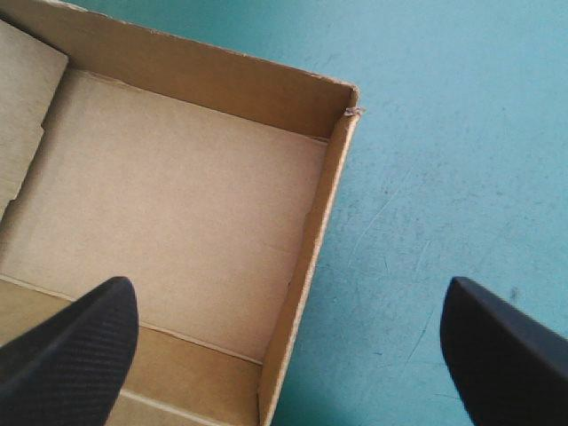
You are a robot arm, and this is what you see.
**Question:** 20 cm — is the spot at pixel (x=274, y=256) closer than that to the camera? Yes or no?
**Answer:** no

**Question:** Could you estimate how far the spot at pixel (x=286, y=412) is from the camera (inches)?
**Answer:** Approximately 13 in.

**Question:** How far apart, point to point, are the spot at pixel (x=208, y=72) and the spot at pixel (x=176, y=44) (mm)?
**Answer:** It comes to 31 mm.

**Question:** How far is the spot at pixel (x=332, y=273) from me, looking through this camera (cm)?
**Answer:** Maybe 34 cm.

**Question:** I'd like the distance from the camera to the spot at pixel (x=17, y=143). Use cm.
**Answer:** The camera is 33 cm from the spot at pixel (x=17, y=143).

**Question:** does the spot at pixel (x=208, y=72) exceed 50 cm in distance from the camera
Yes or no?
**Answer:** no

